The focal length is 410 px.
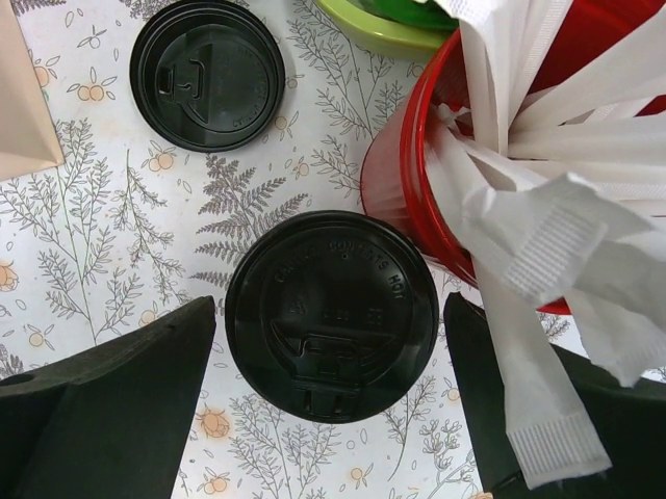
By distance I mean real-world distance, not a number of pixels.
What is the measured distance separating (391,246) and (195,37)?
0.198 m

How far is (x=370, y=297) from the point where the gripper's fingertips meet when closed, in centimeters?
2.1

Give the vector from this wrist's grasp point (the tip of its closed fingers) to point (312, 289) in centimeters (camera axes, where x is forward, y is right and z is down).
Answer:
(1.2, -0.7, -0.5)

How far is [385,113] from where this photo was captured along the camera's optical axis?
0.888 feet

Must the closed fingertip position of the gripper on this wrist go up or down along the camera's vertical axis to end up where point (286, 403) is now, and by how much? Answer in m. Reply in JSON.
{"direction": "down", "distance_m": 0.040}

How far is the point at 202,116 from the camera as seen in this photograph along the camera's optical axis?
10.24 inches

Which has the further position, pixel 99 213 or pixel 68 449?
pixel 99 213

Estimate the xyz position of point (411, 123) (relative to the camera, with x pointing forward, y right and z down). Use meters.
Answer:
(0.129, 0.025, -0.041)

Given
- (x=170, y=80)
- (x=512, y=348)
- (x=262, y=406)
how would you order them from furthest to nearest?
1. (x=262, y=406)
2. (x=170, y=80)
3. (x=512, y=348)

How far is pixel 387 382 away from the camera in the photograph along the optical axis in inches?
6.37

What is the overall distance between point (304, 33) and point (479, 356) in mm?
236

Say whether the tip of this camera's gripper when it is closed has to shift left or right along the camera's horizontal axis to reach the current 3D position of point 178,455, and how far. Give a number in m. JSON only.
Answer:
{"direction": "left", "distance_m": 0.043}

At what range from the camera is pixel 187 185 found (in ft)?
0.883

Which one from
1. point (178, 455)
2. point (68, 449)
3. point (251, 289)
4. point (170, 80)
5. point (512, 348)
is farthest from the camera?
point (170, 80)

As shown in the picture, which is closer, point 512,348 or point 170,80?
point 512,348

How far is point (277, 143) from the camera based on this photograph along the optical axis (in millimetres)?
269

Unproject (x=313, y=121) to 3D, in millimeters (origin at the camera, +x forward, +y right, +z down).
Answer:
(269, -13, -88)

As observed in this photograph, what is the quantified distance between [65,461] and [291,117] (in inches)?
9.32

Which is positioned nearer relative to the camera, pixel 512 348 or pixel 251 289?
pixel 512 348

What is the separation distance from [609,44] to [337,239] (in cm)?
11.9

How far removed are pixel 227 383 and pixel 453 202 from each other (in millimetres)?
227

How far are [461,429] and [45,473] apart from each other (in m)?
0.280

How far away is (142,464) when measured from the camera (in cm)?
9.4

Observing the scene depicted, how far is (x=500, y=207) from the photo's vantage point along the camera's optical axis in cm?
7.7

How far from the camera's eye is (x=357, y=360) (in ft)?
0.536

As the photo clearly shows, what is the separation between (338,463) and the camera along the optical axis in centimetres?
28.9

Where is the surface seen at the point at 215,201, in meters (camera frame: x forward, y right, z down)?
(0.271, -0.078, -0.035)
